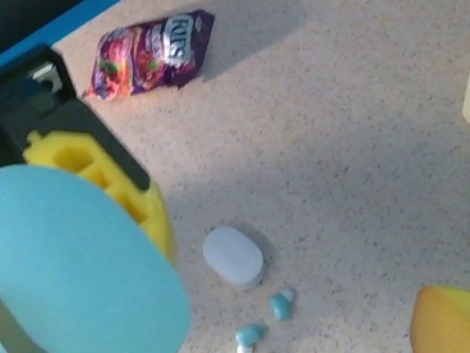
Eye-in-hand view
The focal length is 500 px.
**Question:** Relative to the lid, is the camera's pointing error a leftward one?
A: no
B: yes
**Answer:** A

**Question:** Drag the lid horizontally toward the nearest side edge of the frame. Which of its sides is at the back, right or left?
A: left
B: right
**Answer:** B

